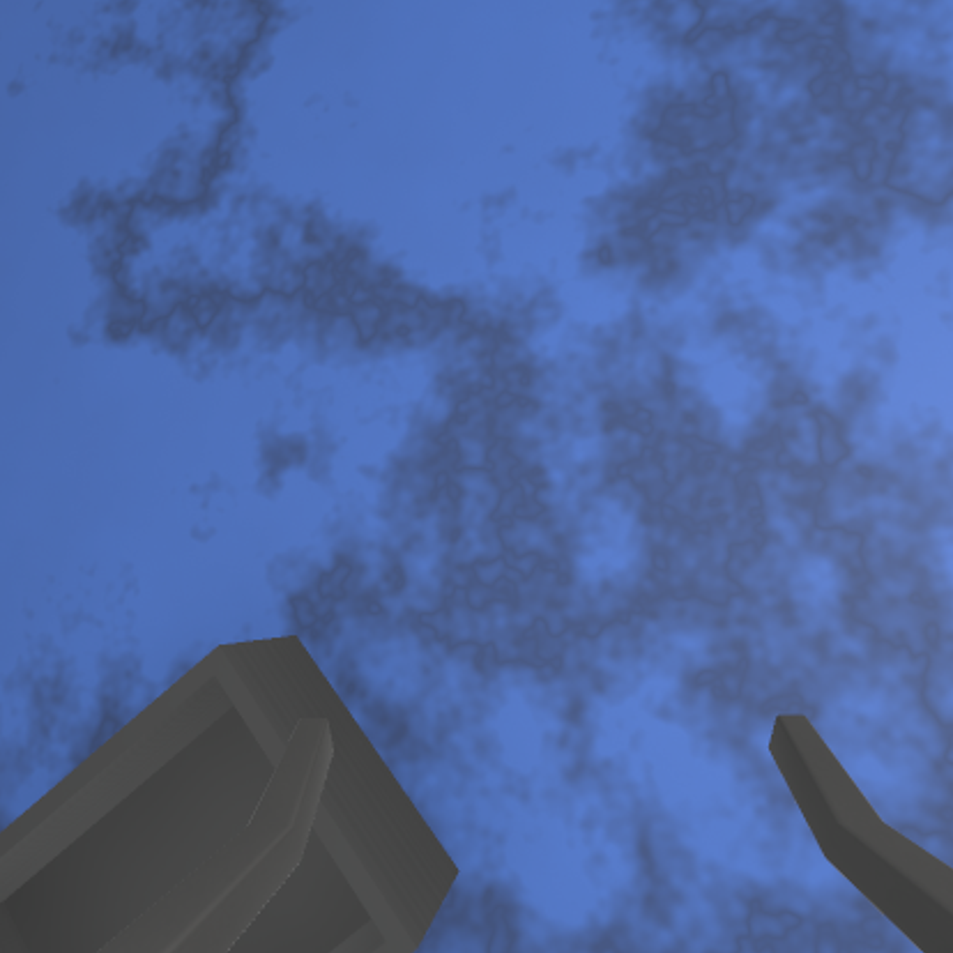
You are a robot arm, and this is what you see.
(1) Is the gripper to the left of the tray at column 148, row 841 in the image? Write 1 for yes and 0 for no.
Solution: 0
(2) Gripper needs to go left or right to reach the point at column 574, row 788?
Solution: Right
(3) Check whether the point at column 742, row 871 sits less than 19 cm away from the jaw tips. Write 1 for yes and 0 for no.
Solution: 1
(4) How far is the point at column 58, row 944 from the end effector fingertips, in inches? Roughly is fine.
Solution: 7 in
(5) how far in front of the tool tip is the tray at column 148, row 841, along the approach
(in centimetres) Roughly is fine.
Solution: 4 cm
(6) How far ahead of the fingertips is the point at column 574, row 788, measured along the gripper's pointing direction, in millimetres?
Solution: 31 mm
